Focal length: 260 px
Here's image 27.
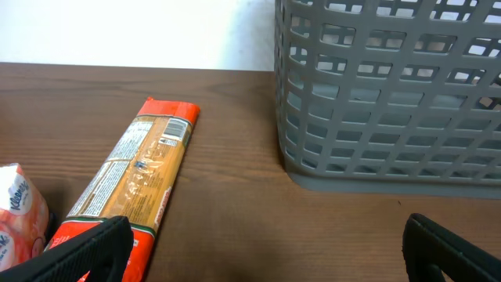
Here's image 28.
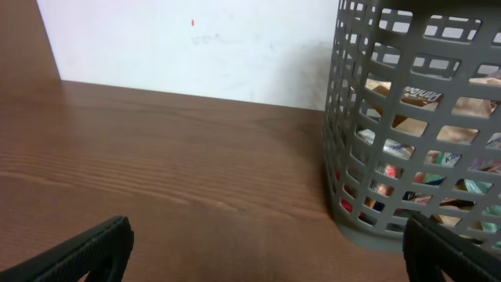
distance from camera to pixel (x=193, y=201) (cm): 32.9
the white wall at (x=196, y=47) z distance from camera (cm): 57.1
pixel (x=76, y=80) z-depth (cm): 65.1
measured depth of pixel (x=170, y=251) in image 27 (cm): 24.1
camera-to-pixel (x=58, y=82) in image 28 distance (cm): 63.0
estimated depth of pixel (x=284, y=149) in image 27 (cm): 30.0
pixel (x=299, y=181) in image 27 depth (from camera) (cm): 31.7
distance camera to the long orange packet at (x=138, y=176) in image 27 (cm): 27.7
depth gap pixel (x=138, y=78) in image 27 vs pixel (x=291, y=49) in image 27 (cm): 31.7
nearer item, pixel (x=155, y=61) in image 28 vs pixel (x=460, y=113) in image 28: pixel (x=460, y=113) in image 28
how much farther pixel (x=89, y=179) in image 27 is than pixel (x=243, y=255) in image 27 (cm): 6.1
